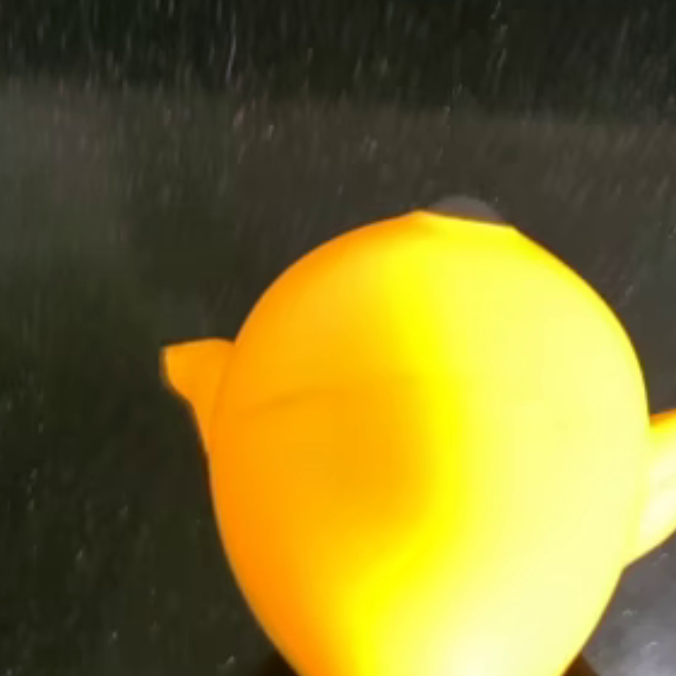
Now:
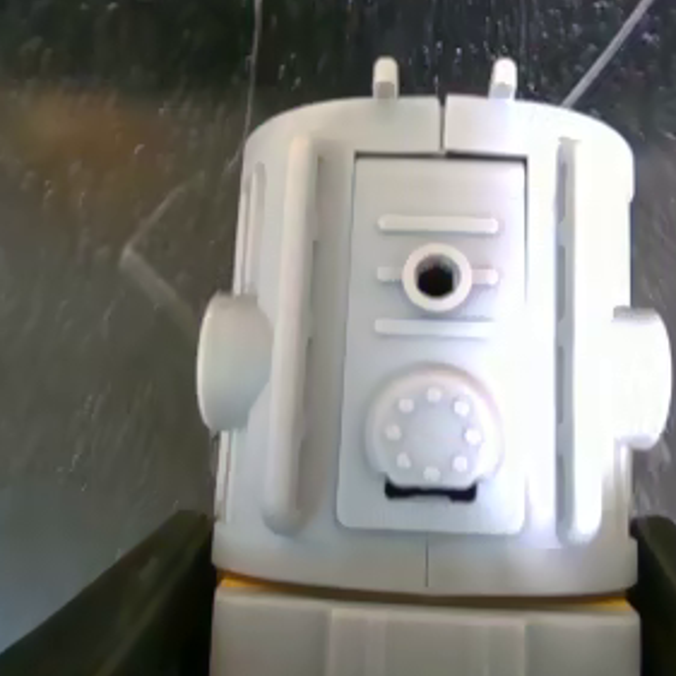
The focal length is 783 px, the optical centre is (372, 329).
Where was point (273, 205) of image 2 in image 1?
out of view
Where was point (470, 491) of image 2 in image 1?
out of view
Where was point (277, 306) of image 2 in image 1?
out of view
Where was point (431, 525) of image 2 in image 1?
out of view
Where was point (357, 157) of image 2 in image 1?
out of view
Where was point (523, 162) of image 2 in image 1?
out of view
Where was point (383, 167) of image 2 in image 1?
out of view
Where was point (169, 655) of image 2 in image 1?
on the gripper
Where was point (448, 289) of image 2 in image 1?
out of view
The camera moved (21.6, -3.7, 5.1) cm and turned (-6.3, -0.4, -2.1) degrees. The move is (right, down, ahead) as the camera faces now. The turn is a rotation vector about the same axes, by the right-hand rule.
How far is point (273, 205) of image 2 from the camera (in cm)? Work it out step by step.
Match in image 1: out of view, so can't triangulate
Depth ≈ 8.2 cm
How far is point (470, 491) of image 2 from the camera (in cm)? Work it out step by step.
Match in image 1: out of view, so can't triangulate
Depth ≈ 7.3 cm
